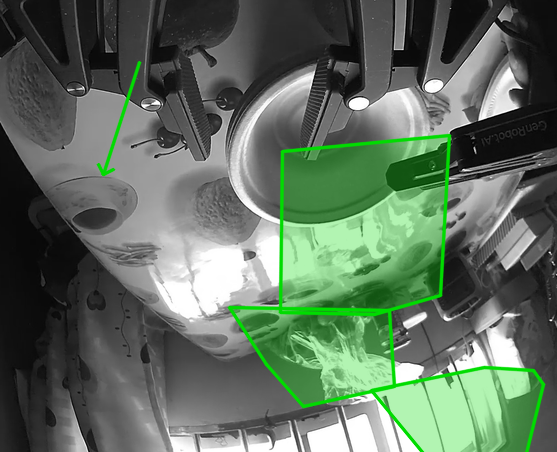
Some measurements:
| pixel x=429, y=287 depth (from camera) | 522 mm |
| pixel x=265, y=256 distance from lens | 313 mm |
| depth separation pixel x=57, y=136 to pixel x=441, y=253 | 358 mm |
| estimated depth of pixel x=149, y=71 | 59 mm |
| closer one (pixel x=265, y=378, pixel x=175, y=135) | Pixel x=175, y=135 |
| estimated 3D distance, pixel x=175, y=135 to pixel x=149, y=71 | 116 mm |
